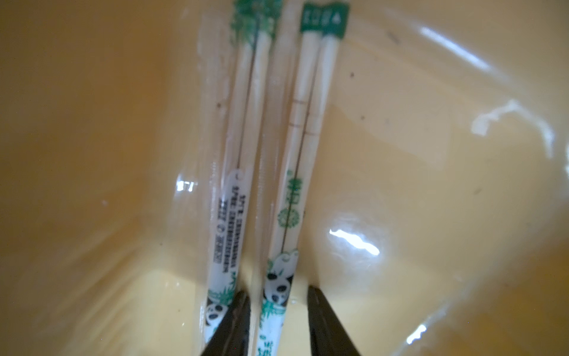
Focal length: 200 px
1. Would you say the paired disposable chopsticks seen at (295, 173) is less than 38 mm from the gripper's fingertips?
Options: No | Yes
No
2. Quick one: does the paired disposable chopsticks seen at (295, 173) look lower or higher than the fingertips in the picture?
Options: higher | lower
higher
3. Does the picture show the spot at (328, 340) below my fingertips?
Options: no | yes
yes
